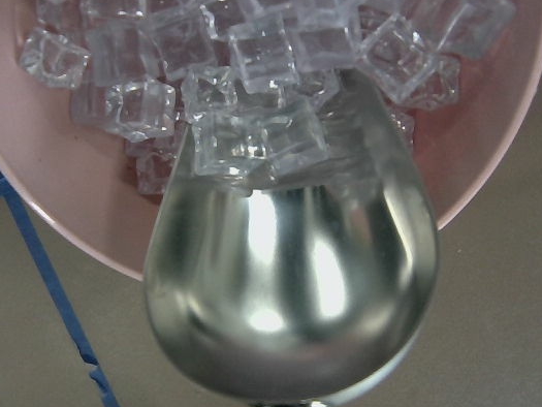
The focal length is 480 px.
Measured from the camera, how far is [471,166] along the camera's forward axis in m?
0.179

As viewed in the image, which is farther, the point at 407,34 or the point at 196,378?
the point at 407,34

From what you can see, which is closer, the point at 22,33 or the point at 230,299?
the point at 230,299

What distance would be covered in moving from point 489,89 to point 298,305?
11.5 cm

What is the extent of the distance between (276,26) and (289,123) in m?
0.040

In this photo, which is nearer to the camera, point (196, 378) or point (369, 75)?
point (196, 378)

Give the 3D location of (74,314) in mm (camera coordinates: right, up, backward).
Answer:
(-125, -71, -300)

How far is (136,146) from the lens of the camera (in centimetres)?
21.9

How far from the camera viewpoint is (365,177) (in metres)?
0.142

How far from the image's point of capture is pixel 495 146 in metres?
0.173

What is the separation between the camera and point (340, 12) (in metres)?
0.169

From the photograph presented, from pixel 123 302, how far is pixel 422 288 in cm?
21.0

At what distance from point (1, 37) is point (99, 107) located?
0.045m

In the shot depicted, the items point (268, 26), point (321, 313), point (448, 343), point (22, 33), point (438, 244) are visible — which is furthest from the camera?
point (448, 343)

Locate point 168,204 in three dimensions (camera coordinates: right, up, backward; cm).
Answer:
(-3.3, 0.0, -15.1)

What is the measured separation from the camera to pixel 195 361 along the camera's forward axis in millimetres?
131

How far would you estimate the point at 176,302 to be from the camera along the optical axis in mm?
135

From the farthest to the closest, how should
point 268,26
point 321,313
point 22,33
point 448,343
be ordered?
point 448,343 > point 22,33 > point 268,26 > point 321,313

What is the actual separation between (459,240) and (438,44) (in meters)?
0.122

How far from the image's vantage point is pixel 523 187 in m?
0.258

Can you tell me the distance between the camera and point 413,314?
0.135 meters

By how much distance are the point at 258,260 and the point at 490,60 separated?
120 mm

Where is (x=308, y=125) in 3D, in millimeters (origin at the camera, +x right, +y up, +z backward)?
(12, 25, -153)
